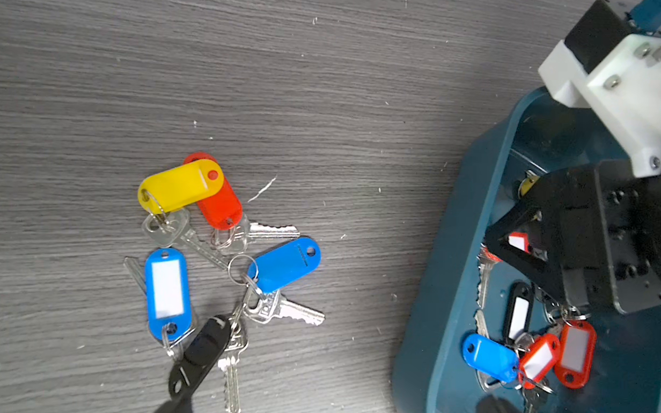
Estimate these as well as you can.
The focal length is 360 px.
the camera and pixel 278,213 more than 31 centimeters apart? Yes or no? No.
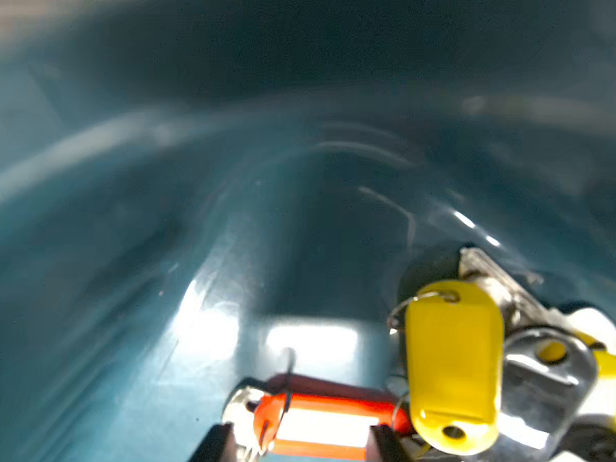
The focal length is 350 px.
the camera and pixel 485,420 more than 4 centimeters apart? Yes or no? Yes.
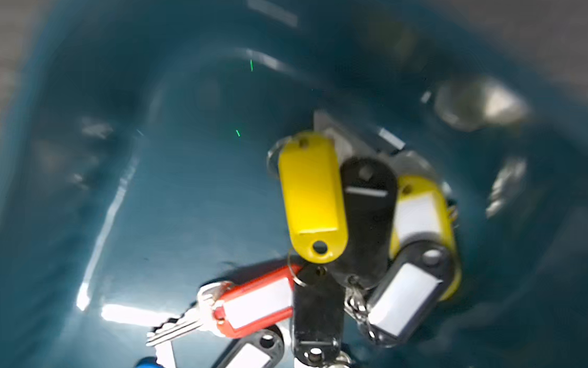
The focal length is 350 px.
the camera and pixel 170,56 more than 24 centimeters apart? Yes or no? No.
